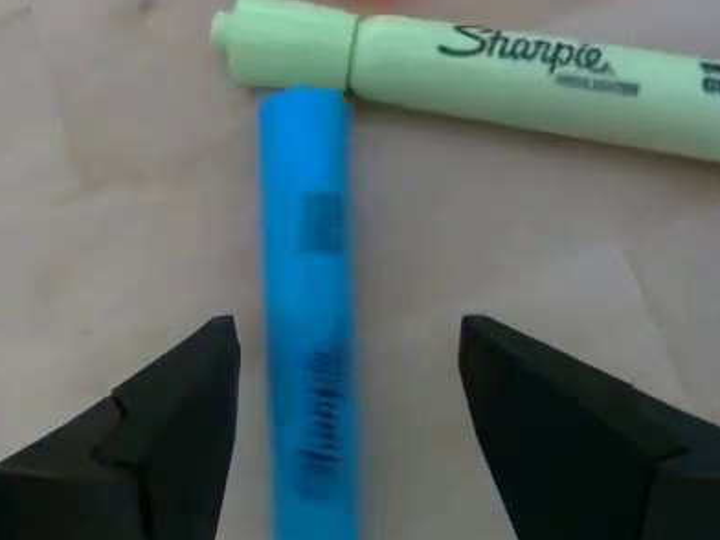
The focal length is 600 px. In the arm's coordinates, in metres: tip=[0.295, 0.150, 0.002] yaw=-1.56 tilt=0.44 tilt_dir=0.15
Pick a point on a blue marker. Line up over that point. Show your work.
Blue marker: pixel (303, 265)
Where the gripper would land: (344, 338)
Offset right in the picture ≈ -0.007 m
Offset up in the picture ≈ 0.014 m
Picture right, in the arm's axes = (cos(yaw), sin(yaw)) = (cos(-1.56), sin(-1.56)) = (0.011, -1.000)
Picture up, in the arm's axes = (-sin(yaw), cos(yaw)) = (1.000, 0.011)
Move = offset right × picture right + offset up × picture up = -0.007 × (0.011, -1.000) + 0.014 × (1.000, 0.011) = (0.014, 0.007) m
Goal = tip + move = (0.295, 0.150) + (0.014, 0.007) = (0.309, 0.157) m
Length of the move = √(0.014² + 0.007²) = 0.016 m
Lined up before the move (within 0.02 m)? 0.016 < 0.02, so yes
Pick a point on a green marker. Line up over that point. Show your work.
Green marker: pixel (542, 78)
Where the gripper would land: (344, 338)
Offset right in the picture ≈ 0.038 m
Offset up in the picture ≈ 0.049 m
Picture right, in the arm's axes = (cos(yaw), sin(yaw)) = (cos(-1.56), sin(-1.56)) = (0.011, -1.000)
Picture up, in the arm's axes = (-sin(yaw), cos(yaw)) = (1.000, 0.011)
Move = offset right × picture right + offset up × picture up = 0.038 × (0.011, -1.000) + 0.049 × (1.000, 0.011) = (0.049, -0.037) m
Goal = tip + move = (0.295, 0.150) + (0.049, -0.037) = (0.344, 0.113) m
Length of the move = √(0.049² + (-0.037)²) = 0.061 m
Lined up before the move (within 0.02 m)? 0.061 ≥ 0.02, so no
